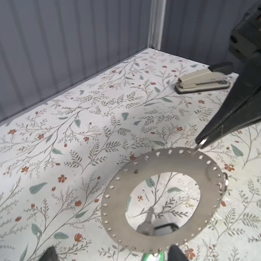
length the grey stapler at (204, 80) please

Approximately 5.5 inches.

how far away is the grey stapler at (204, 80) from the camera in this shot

Approximately 20.7 inches.

